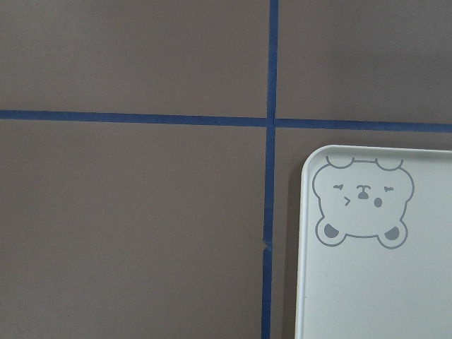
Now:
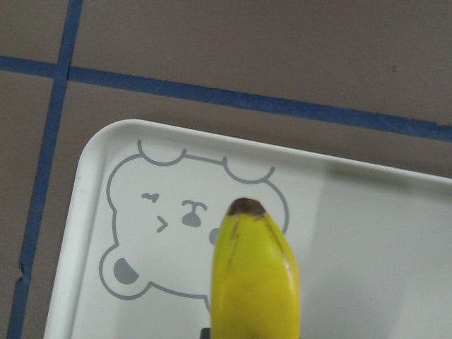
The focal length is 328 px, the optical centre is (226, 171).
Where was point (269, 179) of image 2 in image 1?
[401, 167]
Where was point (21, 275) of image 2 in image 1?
[265, 246]
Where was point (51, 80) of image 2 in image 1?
[265, 128]
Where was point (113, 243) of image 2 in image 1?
[321, 216]
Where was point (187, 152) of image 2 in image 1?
[355, 159]
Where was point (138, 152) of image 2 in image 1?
[327, 163]
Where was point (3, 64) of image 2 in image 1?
[230, 121]
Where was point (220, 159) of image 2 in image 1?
[374, 160]
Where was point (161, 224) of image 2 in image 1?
[346, 201]
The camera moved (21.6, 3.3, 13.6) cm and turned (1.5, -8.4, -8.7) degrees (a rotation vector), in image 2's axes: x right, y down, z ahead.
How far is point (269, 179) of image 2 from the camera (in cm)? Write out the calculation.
In image 1: (401, 167)
Lens distortion: small
Without the rotation = (401, 167) rotated by (-1.5, 8.4, 8.7) degrees = (466, 209)
Shift in x = 466 - 269 = 197 px
Pixels from centre = 466 - 226 = 240 px
Depth = (focal length × move right - pixels from centre × move ahead) / shift = (328 × 21.6 - 240 × 13.6) / 197 = (7084.8 - 3264) / 197 = 3820.8 / 197 = 19.4 cm
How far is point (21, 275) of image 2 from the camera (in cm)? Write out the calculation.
In image 1: (265, 246)
Lens distortion: small
Without the rotation = (265, 246) rotated by (-1.5, 8.4, 8.7) degrees = (302, 266)
Shift in x = 302 - 21 = 281 px
Pixels from centre = 302 - 226 = 76 px
Depth = (focal length × move right - pixels from centre × move ahead) / shift = (328 × 21.6 - 76 × 13.6) / 281 = (7084.8 - 1033.6) / 281 = 6051.2 / 281 = 21.5 cm
